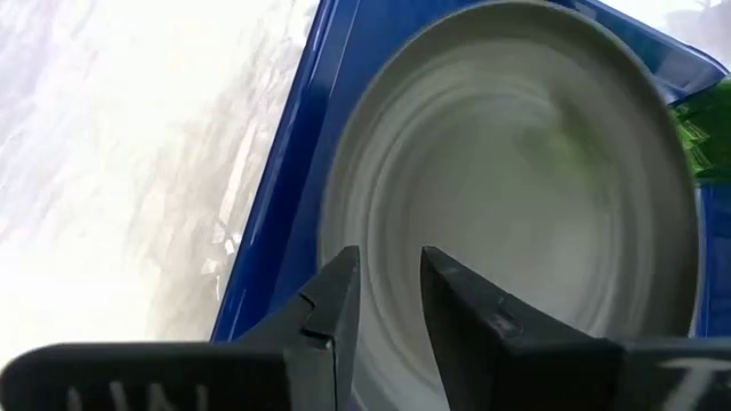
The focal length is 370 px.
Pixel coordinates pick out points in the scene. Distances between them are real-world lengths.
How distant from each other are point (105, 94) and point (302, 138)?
4.17 inches

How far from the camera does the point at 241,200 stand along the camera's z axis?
0.20 m

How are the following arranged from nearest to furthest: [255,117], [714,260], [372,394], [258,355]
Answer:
[258,355] → [372,394] → [255,117] → [714,260]

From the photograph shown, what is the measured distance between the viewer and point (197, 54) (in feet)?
0.68

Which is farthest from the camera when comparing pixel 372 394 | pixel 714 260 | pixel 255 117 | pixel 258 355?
pixel 714 260

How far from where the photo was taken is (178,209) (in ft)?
0.64

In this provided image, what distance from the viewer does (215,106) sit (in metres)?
0.21

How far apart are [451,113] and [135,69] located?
171 millimetres

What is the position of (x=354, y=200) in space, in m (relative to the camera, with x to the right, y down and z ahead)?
(-0.004, -0.002, 0.174)

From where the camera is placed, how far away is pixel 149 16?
20.5 cm

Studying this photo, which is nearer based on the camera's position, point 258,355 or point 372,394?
point 258,355

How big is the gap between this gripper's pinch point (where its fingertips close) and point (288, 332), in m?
0.05

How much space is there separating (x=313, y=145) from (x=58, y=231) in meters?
0.13

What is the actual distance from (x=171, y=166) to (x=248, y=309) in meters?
0.09

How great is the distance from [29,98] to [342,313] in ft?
0.70

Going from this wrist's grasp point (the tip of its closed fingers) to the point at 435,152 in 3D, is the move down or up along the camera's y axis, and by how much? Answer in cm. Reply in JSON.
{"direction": "up", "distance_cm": 4.5}

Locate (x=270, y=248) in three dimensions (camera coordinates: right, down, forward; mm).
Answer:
(-47, 22, 187)

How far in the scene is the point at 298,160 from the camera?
0.644ft

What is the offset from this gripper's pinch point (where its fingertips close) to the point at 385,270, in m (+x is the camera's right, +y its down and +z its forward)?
(0.000, 0.013, 0.070)

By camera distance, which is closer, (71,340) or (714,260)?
(71,340)

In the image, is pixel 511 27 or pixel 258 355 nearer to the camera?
pixel 258 355

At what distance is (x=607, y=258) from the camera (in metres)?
0.20

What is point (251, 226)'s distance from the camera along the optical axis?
0.18m

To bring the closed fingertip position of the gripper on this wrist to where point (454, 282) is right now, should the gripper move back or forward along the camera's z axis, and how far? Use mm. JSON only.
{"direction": "back", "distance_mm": 29}

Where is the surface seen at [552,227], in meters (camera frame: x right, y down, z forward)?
(0.100, 0.013, 0.197)

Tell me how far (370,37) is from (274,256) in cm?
14.6

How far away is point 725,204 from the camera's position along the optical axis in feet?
0.93
